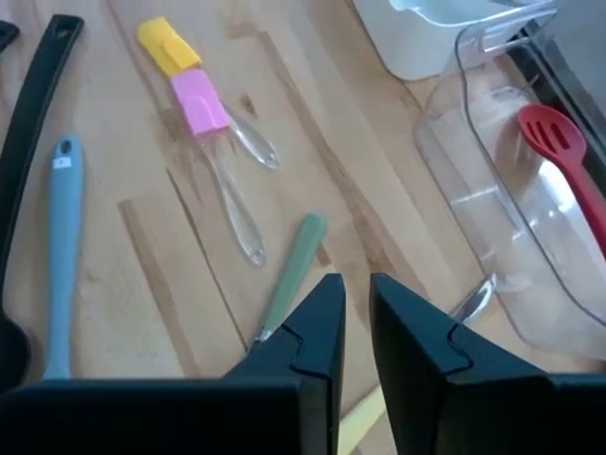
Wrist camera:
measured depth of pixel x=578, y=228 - 364 mm
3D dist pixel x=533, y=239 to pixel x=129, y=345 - 339 mm
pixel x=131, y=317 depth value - 295 mm
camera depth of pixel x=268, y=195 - 335 mm
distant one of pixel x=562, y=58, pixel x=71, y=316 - pixel x=562, y=58
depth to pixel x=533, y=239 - 355 mm
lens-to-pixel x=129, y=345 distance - 290 mm
